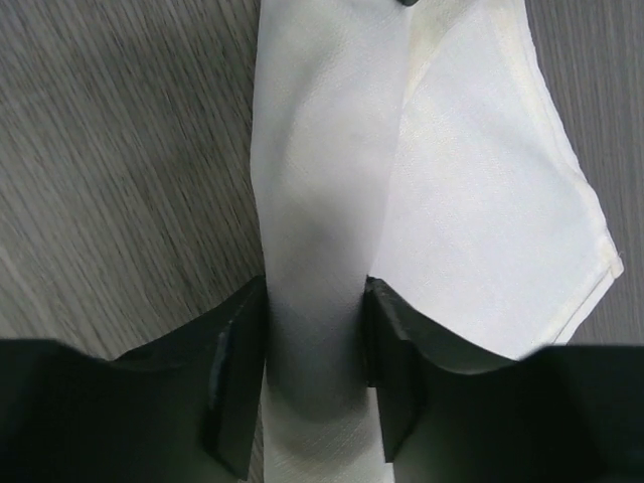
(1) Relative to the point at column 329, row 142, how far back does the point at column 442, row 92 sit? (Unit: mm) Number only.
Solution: 40
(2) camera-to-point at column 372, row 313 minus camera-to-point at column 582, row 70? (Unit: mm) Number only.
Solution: -77
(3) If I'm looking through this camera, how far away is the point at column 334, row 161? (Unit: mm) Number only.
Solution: 127
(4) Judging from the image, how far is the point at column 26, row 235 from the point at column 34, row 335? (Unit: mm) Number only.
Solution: 32
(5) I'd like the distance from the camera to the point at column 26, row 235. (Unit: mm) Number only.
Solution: 120
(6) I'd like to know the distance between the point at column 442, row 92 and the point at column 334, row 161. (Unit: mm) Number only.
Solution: 72
